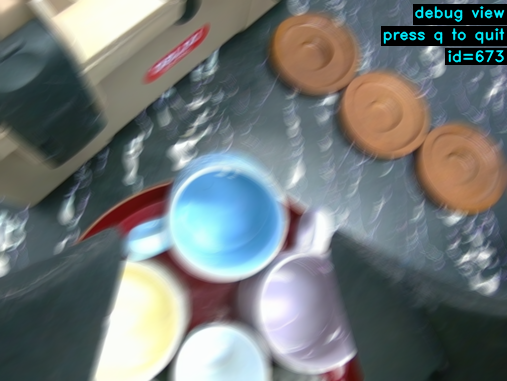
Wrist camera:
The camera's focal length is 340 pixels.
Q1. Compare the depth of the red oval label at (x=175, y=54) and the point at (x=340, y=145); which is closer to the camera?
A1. the red oval label at (x=175, y=54)

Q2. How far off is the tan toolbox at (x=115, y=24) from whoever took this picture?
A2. 18.9 cm

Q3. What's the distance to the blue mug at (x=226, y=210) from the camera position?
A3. 32.3 cm

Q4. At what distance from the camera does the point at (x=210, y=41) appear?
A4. 35.7 cm

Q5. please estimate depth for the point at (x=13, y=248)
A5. 31.3 cm

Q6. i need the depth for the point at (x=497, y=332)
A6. 5.8 cm

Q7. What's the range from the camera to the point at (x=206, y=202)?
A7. 32.4 cm

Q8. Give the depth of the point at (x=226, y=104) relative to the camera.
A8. 39.0 cm

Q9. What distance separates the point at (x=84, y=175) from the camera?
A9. 34.2 cm

